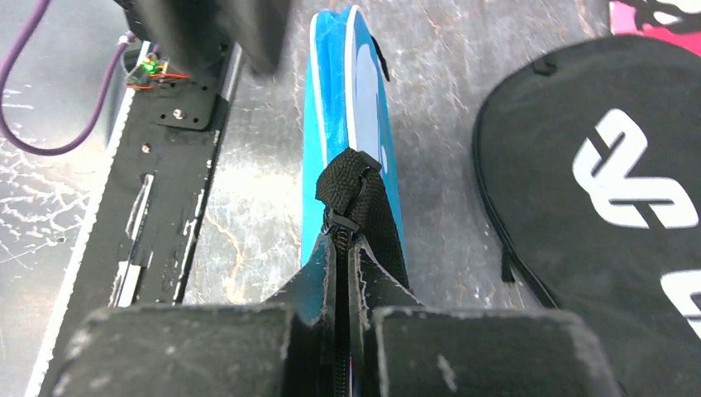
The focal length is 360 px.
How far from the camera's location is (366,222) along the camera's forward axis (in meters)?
0.127

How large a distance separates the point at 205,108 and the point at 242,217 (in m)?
0.131

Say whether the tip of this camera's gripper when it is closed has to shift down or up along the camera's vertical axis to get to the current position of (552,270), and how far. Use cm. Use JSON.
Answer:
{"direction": "down", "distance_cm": 4.7}

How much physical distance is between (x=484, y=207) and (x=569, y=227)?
75 millimetres

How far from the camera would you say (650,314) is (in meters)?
0.291

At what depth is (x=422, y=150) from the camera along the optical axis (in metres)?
0.375

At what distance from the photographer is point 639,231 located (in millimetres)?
303

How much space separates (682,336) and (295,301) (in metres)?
0.355

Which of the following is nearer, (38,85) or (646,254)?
(646,254)

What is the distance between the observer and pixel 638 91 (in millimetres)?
319

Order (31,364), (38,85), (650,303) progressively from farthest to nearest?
(38,85) > (31,364) > (650,303)

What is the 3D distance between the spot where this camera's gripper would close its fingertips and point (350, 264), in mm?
43

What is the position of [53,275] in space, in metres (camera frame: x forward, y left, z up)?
(0.375, 0.313, -0.081)

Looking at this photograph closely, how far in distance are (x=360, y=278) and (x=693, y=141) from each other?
36.6 cm

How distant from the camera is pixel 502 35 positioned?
1.301 ft

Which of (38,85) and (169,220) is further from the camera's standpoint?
(38,85)

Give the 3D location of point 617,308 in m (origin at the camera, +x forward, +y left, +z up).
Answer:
(0.299, -0.227, -0.092)

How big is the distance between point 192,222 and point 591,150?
396mm

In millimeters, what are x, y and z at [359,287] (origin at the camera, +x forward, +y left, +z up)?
(88, -3, -22)

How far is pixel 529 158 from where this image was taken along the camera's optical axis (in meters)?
0.335

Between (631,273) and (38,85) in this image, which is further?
(38,85)

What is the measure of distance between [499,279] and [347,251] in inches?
10.58

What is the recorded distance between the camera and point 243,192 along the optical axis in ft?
1.251

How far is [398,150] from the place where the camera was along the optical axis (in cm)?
37.7

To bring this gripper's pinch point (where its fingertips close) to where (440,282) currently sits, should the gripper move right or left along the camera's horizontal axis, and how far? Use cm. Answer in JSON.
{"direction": "right", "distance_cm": 8.9}

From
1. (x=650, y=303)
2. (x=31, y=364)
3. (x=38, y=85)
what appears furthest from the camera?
(x=38, y=85)

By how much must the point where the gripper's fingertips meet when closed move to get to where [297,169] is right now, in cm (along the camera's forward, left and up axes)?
(23.3, 5.4, 4.9)
